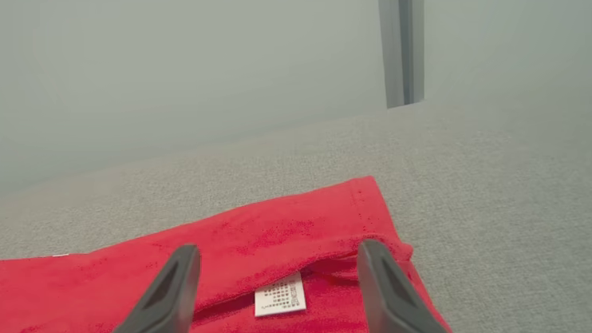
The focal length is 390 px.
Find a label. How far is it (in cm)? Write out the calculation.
Pixel: (281, 295)
Opposite edges: (254, 299), (303, 291)
Size in pixels = sqrt((303 - 254)**2 + (299 - 291)**2) = 50 px
Real size ~ 2.5 cm
Depth = focal length * real size / size in pixels = 390 * 2.5 / 50 = 19.5 cm
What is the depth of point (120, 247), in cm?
27.3
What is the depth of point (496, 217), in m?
0.233
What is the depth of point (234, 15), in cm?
62.0
